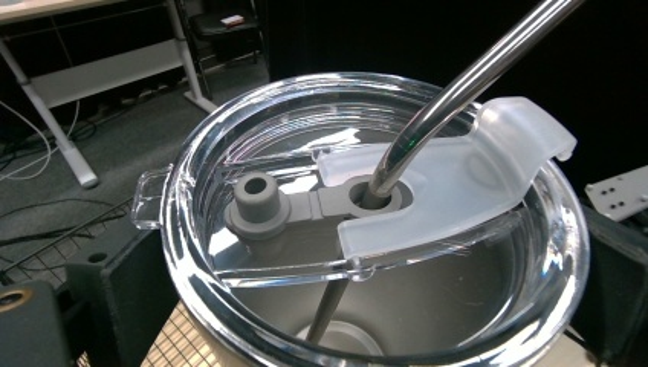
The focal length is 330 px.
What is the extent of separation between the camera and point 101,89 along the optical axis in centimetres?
175.6

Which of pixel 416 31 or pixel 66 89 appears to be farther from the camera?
pixel 66 89

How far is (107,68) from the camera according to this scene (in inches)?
68.14

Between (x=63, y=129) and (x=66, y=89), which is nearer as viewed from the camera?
(x=66, y=89)

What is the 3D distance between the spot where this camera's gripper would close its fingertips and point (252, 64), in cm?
261.3

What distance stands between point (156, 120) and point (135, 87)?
369 mm

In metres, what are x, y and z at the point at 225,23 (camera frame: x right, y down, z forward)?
(-0.582, -0.944, 1.946)

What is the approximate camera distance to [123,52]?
181.5 centimetres

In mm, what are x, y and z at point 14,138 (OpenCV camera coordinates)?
(-1658, -244, 1765)

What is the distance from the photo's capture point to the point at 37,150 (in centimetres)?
175.9

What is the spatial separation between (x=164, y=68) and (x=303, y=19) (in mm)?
1114

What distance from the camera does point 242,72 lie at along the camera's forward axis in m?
2.399

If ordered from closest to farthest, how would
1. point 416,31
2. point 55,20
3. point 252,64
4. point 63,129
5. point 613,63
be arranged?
point 613,63, point 416,31, point 55,20, point 63,129, point 252,64

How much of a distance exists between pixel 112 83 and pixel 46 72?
27.4 centimetres

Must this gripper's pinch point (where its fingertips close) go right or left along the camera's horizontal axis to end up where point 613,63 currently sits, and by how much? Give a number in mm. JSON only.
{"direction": "right", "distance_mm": 444}

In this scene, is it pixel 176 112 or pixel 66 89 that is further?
pixel 176 112

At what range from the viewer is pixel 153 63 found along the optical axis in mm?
1872

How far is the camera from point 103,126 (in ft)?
6.364

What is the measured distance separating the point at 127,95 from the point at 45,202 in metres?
0.930

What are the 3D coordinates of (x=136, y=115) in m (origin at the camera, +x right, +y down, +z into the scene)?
(-1.148, -0.419, 2.021)

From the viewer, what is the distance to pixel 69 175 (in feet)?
5.260

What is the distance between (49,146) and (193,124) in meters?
0.731

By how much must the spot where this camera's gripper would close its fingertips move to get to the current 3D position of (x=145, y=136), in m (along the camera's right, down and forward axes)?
(-1.001, -0.269, 1.725)

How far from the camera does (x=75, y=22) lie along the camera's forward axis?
162.9 cm

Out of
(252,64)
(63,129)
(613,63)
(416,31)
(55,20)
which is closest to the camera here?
(613,63)

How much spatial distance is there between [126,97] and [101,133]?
36.9 cm
